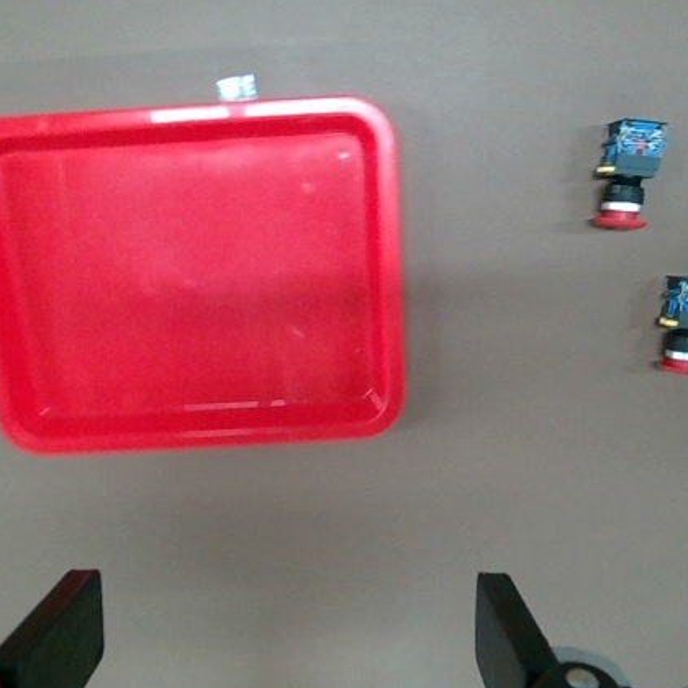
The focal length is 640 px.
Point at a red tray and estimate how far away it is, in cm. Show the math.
Position in the image: (182, 272)
Endpoints: (166, 108), (185, 444)
Span in the image = √((185 − 166)² + (444 − 108)²) = 337 px
Actual span ≈ 26.1 cm
Depth = focal length × actual span / span in the image = 640 × 26.1 / 337 = 49.6 cm
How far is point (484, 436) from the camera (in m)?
0.554
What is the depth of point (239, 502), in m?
0.568
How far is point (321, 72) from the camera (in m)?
0.474
